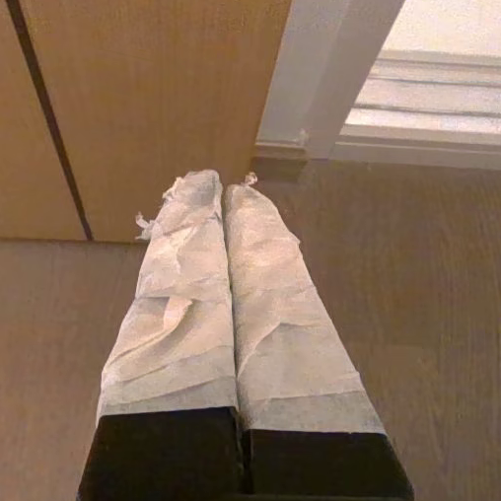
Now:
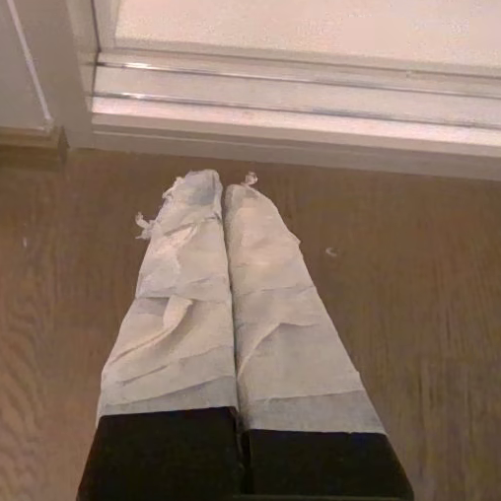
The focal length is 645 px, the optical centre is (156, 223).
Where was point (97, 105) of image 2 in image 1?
[351, 116]
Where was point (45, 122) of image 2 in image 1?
[299, 134]
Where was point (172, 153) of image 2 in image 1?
[409, 162]
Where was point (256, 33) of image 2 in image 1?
[494, 41]
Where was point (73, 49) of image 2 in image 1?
[372, 63]
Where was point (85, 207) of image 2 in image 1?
[326, 219]
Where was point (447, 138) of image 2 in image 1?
out of view
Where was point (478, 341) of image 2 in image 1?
out of view
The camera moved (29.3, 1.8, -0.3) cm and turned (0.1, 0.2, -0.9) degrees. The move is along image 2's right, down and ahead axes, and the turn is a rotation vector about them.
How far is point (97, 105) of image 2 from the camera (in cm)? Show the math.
Match in image 1: (351, 116)
Lens distortion: small
Corrected for the turn = (351, 116) rotated by (-0.1, -0.2, 0.9) degrees = (350, 120)
Disparity in x = 350 - 97 = 253 px
Pixels from centre = 350 - 156 = 194 px
Depth = (focal length * move right - pixels from centre * move ahead) / disparity = (645 * 29.3 - 194 * (-0.3)) / 253 = (18898.5 - (-58.2)) / 253 = 18956.7 / 253 = 74.9 cm
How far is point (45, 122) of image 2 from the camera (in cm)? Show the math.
Match in image 1: (299, 134)
Lens distortion: small
Corrected for the turn = (299, 134) rotated by (-0.1, -0.2, 0.9) degrees = (298, 137)
Disparity in x = 298 - 45 = 253 px
Pixels from centre = 298 - 156 = 142 px
Depth = (focal length * move right - pixels from centre * move ahead) / disparity = (645 * 29.3 - 142 * (-0.3)) / 253 = (18898.5 - (-42.6)) / 253 = 18941.1 / 253 = 74.9 cm
